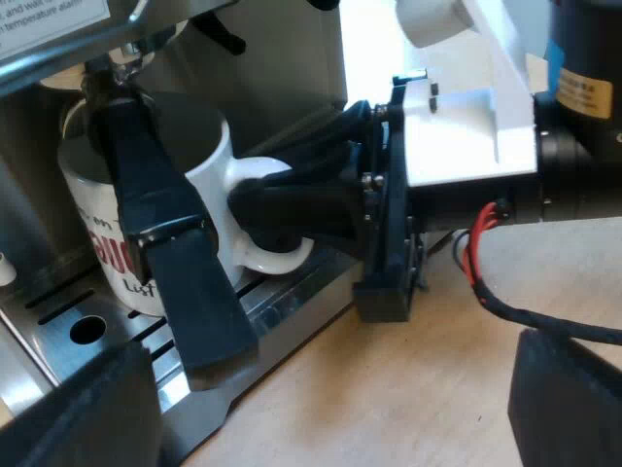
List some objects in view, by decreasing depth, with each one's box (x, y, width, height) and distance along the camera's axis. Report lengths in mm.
silver espresso machine: [0, 0, 360, 465], 401 mm
black portafilter: [85, 71, 174, 320], 177 mm

